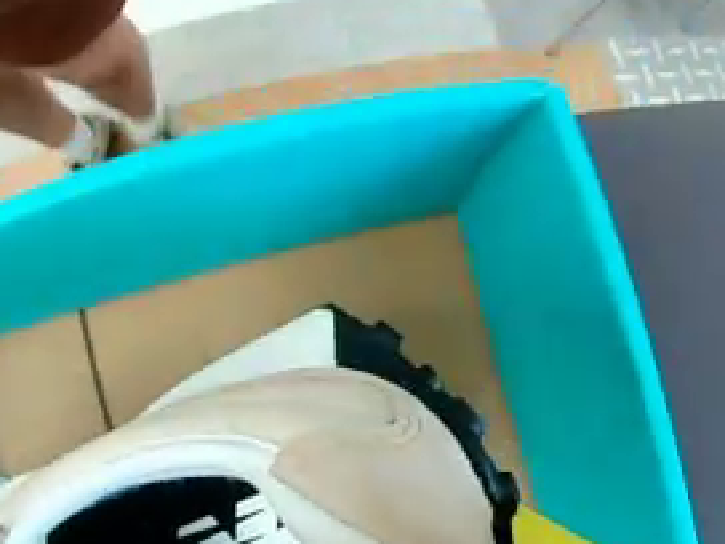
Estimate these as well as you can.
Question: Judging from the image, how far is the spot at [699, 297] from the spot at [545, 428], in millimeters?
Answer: A string stretched from the spot at [699, 297] to the spot at [545, 428] would measure 162 millimetres.

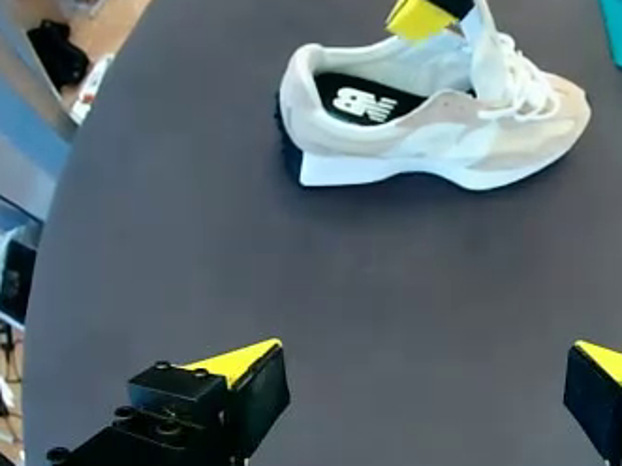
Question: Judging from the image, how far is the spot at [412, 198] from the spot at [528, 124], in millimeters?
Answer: A string stretched from the spot at [412, 198] to the spot at [528, 124] would measure 122 millimetres.

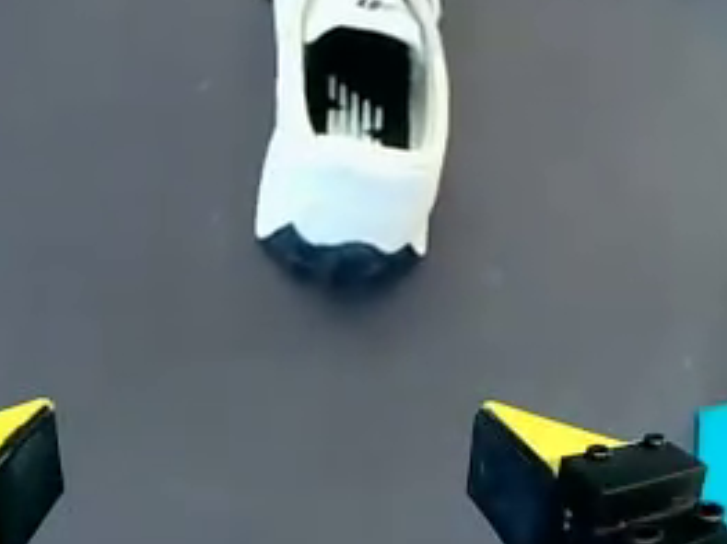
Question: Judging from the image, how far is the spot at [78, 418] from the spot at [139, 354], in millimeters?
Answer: A string stretched from the spot at [78, 418] to the spot at [139, 354] would measure 51 millimetres.

